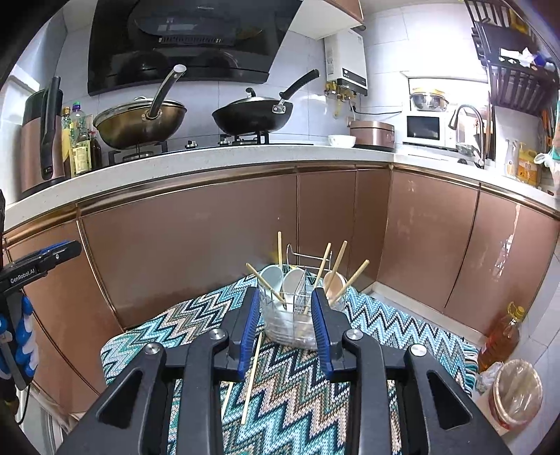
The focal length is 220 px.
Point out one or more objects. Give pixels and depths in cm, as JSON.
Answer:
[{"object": "table", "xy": [385, 329], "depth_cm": 38.0}, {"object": "loose chopstick", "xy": [252, 376], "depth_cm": 29.4}, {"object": "holder", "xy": [298, 315], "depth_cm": 32.3}]

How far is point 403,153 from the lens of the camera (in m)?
1.292

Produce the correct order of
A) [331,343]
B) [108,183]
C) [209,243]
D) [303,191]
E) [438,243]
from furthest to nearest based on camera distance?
1. [438,243]
2. [303,191]
3. [209,243]
4. [108,183]
5. [331,343]

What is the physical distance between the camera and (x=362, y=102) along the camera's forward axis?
54.52 inches

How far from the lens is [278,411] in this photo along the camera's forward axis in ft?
0.779

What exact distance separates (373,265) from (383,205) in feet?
1.062

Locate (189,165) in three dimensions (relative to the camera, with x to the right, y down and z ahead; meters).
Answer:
(-0.198, -0.152, 0.400)

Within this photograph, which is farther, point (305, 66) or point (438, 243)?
point (305, 66)

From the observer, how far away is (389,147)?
1.237 m

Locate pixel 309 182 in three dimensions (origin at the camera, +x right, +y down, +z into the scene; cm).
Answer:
(7.2, -16.7, 62.6)

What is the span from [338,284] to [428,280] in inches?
33.44

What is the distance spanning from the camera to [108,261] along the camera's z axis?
1.142ft

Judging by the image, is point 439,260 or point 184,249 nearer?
point 184,249

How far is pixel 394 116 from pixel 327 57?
0.636m

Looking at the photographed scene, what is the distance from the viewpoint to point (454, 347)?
0.291m

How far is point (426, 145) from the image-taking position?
1.118 meters

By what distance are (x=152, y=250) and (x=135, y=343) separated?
208 millimetres

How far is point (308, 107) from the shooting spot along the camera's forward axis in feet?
3.878
